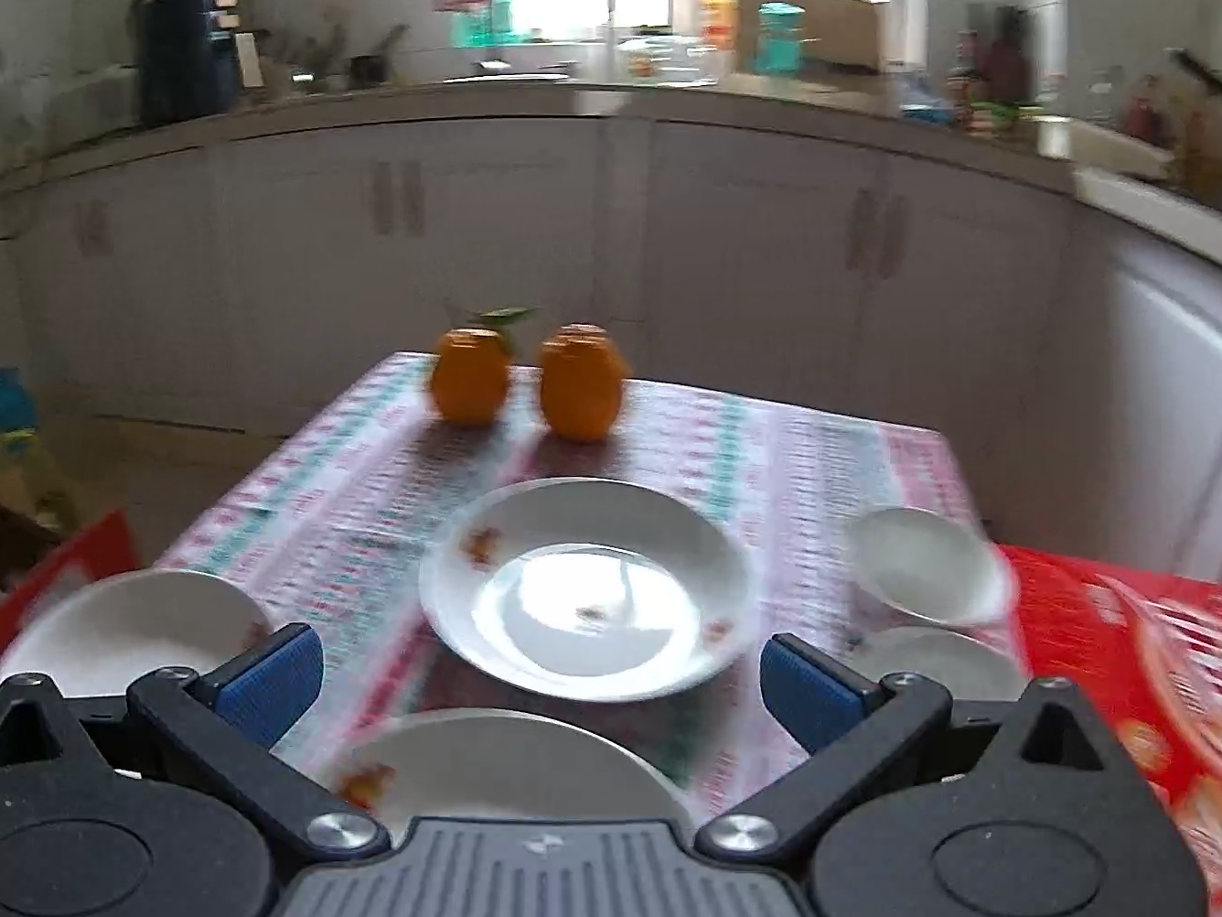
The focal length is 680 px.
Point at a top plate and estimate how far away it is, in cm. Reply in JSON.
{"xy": [564, 586], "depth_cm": 40.5}
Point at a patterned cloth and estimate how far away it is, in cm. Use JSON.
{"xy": [326, 533], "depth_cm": 44.8}
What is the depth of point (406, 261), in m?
1.19
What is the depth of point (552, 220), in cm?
109.6
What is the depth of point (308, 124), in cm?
106.6
